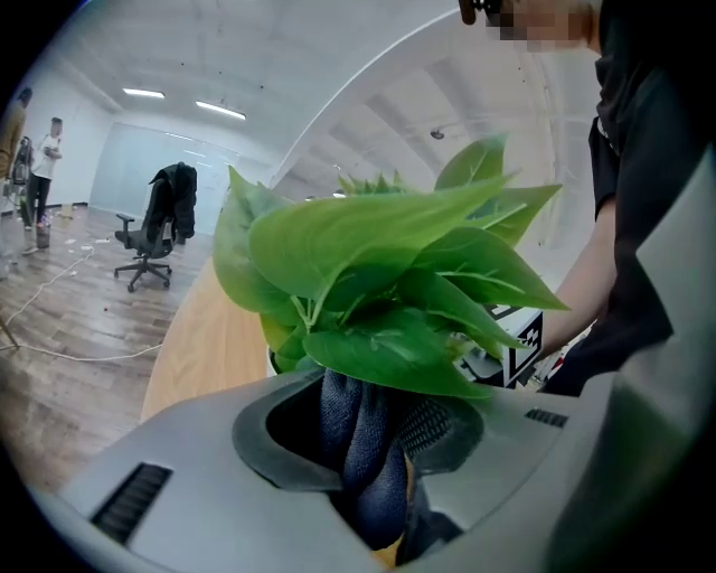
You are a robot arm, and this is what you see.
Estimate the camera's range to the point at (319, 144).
3.675 metres
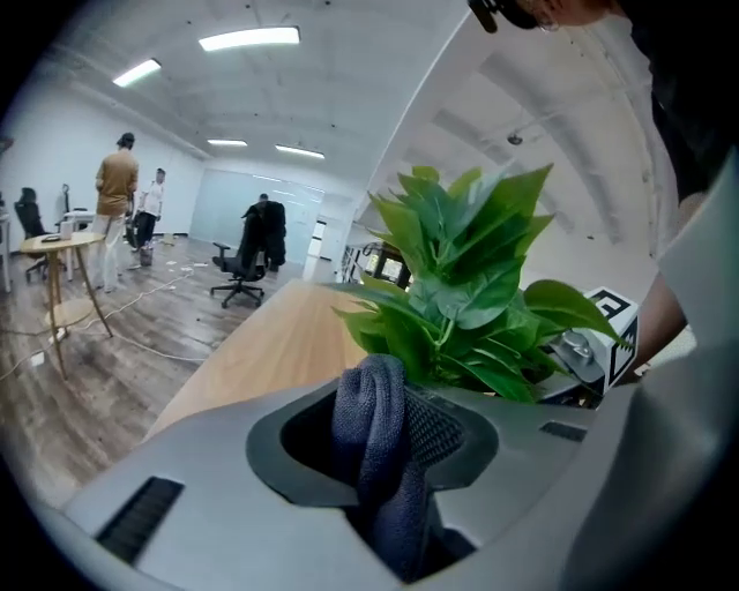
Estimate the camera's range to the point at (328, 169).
4.103 metres
